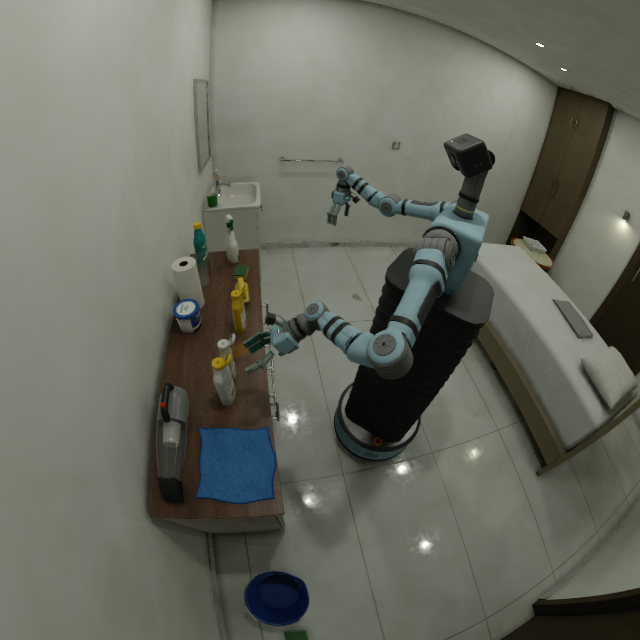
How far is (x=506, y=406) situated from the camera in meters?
1.909

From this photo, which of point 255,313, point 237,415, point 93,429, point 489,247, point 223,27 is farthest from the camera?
point 489,247

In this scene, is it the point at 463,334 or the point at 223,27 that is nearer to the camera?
the point at 463,334

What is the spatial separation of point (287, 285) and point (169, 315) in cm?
157.8

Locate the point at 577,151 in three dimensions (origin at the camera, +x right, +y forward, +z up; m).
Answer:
(3.046, 2.052, 1.993)

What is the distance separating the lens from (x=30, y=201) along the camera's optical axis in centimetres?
30.8

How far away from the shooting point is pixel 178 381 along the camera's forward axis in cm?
98.9

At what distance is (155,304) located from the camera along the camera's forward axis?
1.033m

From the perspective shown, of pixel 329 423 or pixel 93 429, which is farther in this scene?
pixel 329 423

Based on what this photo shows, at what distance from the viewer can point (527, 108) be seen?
2.187m

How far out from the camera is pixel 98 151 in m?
0.518

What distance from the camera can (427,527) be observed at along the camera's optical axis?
1.298 m

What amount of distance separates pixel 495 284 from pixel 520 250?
93.6 centimetres

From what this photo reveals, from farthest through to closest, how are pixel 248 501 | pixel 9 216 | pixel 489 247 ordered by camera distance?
1. pixel 489 247
2. pixel 248 501
3. pixel 9 216

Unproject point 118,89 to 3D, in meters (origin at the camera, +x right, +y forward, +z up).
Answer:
(-0.604, 0.524, 0.691)

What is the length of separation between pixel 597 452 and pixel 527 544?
122.2 centimetres

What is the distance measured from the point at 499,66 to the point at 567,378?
3153 millimetres

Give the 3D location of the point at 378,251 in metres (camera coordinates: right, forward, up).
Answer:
(0.687, 3.307, 0.804)

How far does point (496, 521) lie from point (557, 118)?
14.197 ft

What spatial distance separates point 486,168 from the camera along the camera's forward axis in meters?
0.607

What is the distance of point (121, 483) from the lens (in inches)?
22.03

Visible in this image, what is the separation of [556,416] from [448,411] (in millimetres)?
813

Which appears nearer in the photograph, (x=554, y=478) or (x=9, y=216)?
(x=9, y=216)
